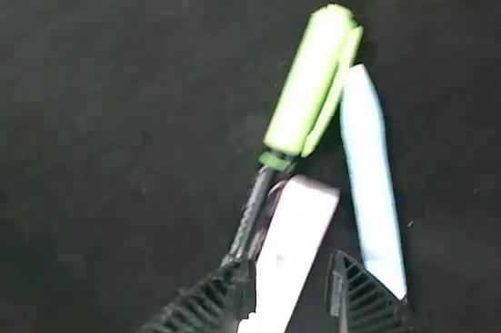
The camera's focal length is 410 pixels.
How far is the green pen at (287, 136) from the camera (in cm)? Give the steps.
Physical span ~ 1.5 cm
Edge pixels: (267, 129), (314, 147)
Span in the image = sqrt((314 - 267)**2 + (147 - 129)**2) = 50 px
Depth = focal length * physical span / span in the image = 410 * 1.5 / 50 = 12.3 cm
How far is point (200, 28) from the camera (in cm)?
12.9
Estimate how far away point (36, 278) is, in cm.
16.3
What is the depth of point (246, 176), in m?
0.141
